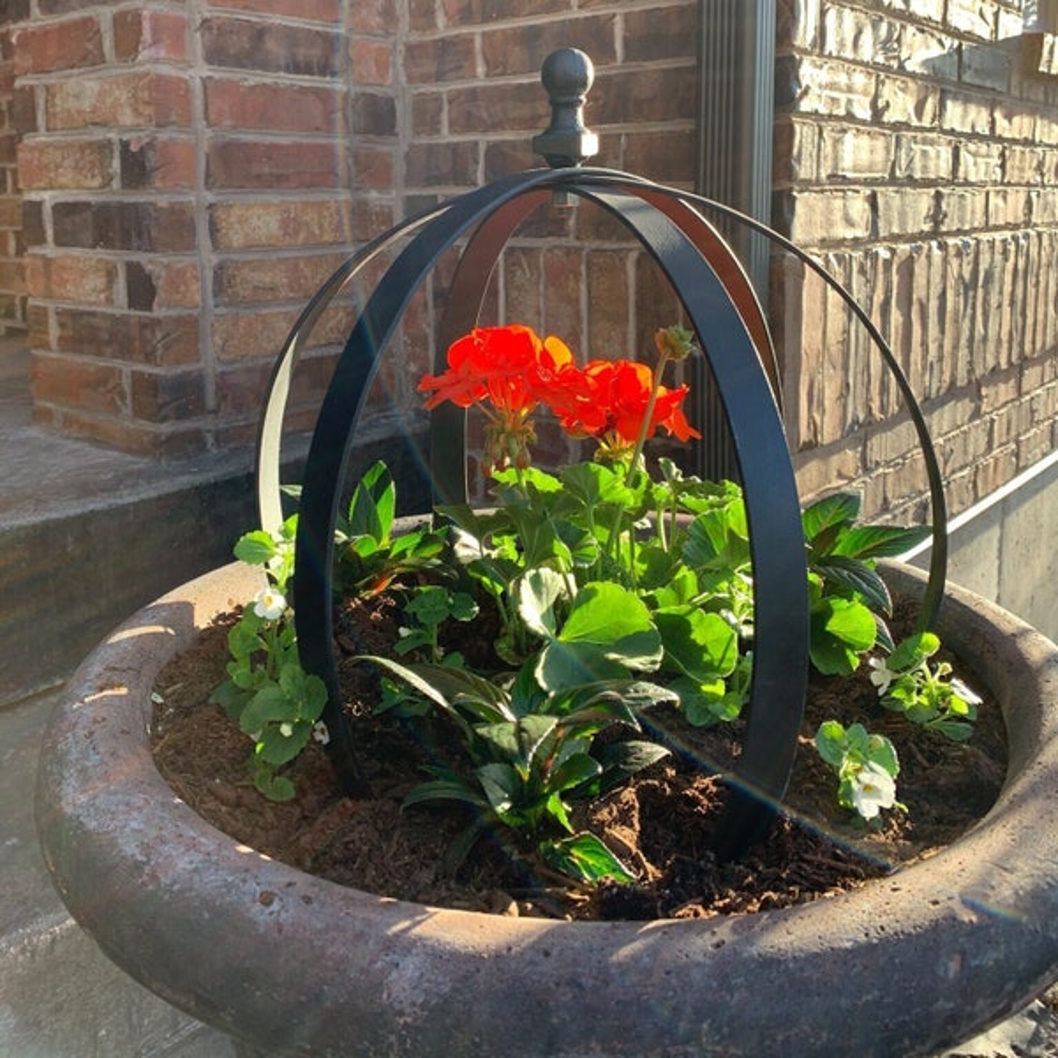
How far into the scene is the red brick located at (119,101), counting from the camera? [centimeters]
Looks like 212.3 centimeters.
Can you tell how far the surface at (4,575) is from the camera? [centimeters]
192.3 centimeters or so.
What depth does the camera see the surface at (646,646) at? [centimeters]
137.9 centimeters or so.
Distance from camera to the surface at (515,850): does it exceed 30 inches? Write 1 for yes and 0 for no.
1
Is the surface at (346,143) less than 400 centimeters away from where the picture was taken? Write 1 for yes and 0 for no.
1
